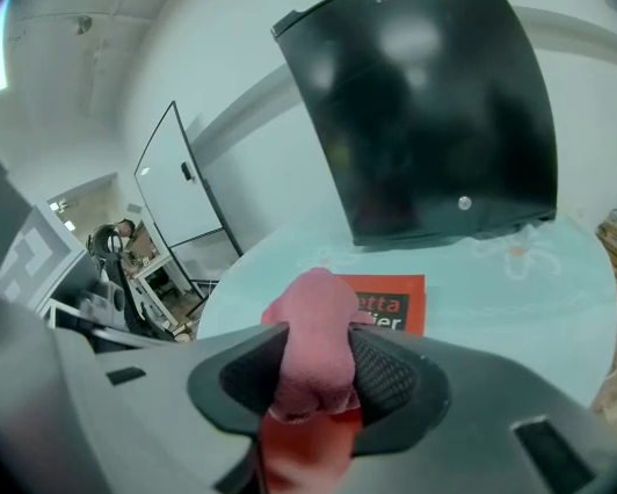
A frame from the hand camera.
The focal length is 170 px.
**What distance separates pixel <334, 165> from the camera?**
Roughly 10.7 inches

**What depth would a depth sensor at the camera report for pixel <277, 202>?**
Roughly 44.1 inches

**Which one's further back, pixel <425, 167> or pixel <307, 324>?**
Pixel <425, 167>

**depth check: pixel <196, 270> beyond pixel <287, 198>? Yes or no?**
Yes

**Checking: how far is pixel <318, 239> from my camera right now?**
Roughly 19.8 inches

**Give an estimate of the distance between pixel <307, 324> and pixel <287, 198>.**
Roughly 41.3 inches

